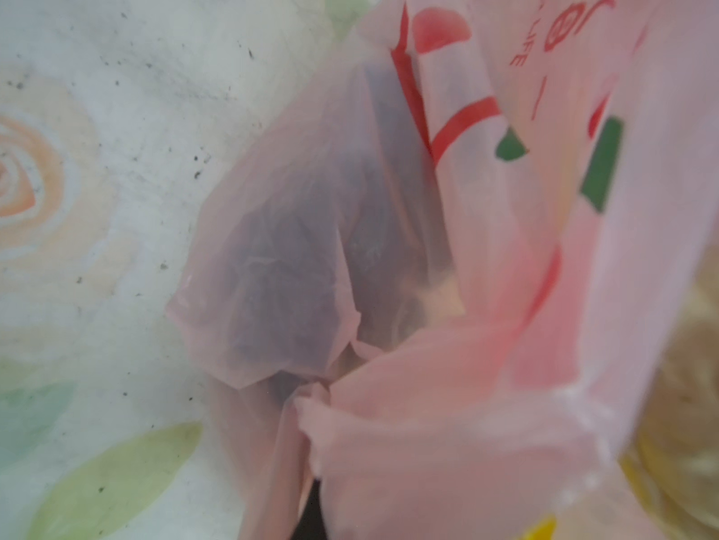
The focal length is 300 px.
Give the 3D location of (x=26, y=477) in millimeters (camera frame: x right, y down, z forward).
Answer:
(-107, 62, 96)

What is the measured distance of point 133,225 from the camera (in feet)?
0.361

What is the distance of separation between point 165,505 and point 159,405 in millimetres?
35

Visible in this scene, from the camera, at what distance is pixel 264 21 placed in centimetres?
13.4

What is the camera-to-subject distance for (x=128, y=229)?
4.30 inches

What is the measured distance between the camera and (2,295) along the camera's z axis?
94 millimetres

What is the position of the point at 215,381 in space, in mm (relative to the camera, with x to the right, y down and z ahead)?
(-58, 42, 122)

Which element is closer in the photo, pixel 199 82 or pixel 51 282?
pixel 51 282

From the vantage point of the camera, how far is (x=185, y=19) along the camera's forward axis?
0.119 meters

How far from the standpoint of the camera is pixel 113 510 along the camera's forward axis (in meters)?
0.106

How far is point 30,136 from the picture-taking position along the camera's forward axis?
0.097 meters

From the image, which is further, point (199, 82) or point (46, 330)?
point (199, 82)

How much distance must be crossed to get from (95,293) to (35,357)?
0.025 meters

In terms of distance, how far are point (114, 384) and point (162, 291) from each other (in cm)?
3.3

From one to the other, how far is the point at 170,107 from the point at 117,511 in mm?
140

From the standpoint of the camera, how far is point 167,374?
0.114 m

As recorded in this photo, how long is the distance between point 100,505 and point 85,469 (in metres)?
0.013

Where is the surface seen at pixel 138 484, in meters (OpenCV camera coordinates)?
(-0.080, 0.073, 0.110)

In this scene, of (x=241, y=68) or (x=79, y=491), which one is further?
(x=241, y=68)

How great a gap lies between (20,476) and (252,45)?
0.170 meters

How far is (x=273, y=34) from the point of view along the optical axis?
0.135 meters
